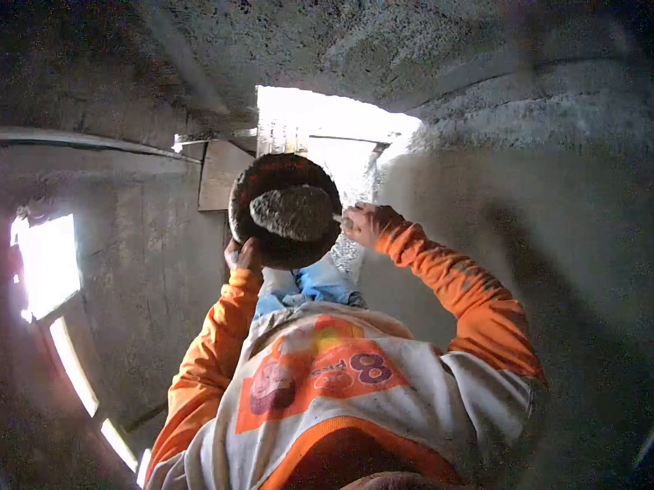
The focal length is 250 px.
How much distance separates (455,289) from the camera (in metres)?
0.36

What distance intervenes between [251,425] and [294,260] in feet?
1.13

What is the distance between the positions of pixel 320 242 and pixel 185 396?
14.32 inches

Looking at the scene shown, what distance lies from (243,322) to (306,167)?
13.64 inches

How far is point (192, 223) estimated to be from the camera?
1.44m

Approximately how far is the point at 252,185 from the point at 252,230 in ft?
0.30

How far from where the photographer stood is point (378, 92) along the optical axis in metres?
0.72

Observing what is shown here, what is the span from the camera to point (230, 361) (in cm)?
35.4

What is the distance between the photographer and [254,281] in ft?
1.44

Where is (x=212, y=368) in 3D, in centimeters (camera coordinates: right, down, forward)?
(-17.2, 18.7, 31.8)

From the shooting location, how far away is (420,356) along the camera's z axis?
24.8 cm

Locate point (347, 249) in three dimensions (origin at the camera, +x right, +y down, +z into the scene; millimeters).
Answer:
(152, 33, 1845)

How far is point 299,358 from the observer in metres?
0.28

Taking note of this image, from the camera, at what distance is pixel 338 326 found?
1.191 ft

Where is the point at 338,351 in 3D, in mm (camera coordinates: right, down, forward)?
(15, 131, 290)

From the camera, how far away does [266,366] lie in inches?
10.70

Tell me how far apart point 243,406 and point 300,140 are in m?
1.16
